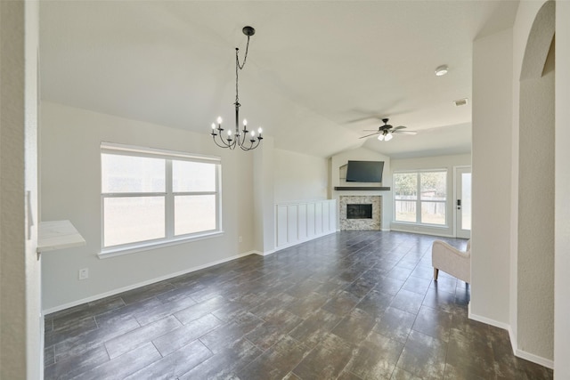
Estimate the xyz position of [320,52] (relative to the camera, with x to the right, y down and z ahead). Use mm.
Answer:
(386, -1515, 2498)

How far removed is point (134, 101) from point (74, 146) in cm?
87

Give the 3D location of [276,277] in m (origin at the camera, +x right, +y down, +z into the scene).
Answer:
(-0.14, 1.39, 3.63)

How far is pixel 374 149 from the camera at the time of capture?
7.34 metres

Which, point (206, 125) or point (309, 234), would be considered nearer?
point (206, 125)

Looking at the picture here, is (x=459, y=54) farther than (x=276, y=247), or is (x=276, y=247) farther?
(x=276, y=247)

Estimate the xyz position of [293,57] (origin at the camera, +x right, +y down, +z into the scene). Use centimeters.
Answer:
(10, -152, 260)

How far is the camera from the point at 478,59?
2334 mm

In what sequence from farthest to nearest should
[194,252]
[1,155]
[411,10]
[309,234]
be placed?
[309,234] > [194,252] > [411,10] > [1,155]

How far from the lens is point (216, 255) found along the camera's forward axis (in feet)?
13.9

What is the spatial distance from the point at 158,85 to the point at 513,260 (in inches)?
165

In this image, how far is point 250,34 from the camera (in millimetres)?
2213

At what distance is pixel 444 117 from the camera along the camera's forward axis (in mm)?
4664

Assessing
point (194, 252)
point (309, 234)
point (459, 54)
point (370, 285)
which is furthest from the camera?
point (309, 234)

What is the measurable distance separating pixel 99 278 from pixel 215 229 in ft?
5.89

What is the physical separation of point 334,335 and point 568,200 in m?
1.97

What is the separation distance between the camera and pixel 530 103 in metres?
1.88

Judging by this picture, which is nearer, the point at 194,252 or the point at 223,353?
the point at 223,353

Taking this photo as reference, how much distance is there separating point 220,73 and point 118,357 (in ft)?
10.1

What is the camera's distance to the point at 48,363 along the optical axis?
186 cm

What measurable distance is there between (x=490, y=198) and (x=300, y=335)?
2333 millimetres

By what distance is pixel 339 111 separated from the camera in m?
4.28

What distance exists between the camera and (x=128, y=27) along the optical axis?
6.82ft
